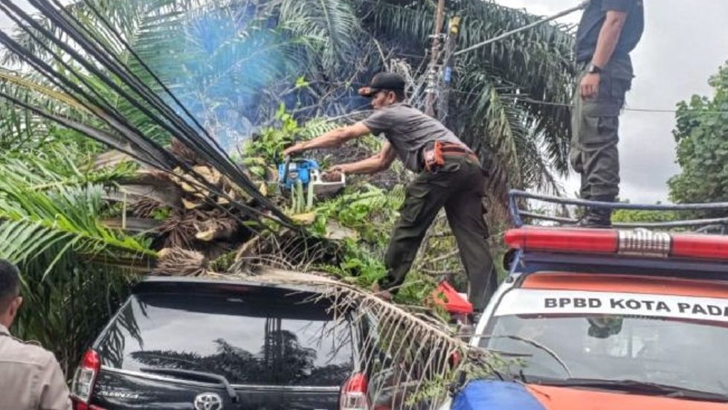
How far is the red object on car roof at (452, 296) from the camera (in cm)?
643.0
